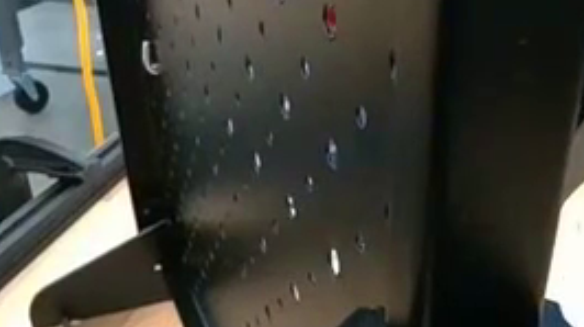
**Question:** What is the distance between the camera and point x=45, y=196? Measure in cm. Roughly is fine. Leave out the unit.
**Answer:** 48

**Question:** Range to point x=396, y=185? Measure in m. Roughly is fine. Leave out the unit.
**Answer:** 0.09

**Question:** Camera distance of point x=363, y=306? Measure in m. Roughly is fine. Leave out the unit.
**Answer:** 0.11

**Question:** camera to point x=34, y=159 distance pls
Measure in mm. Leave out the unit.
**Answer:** 503

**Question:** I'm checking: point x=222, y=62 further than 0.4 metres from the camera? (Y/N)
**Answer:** N

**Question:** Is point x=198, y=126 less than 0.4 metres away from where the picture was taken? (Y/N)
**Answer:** Y

